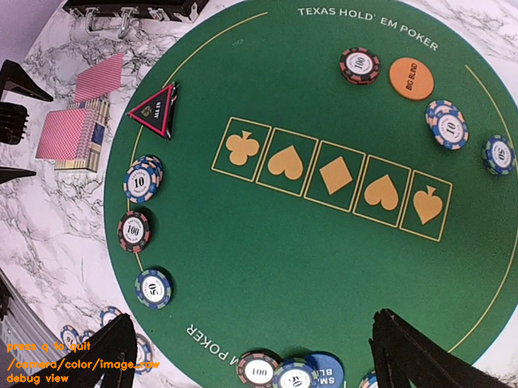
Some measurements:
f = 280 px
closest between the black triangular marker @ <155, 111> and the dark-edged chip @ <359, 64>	dark-edged chip
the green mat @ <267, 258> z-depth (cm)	24
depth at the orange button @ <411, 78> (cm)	23
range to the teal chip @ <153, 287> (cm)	25
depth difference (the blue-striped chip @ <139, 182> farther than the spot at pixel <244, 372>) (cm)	4
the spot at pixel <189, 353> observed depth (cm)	24
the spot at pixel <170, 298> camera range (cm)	25
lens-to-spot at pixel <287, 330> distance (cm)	23
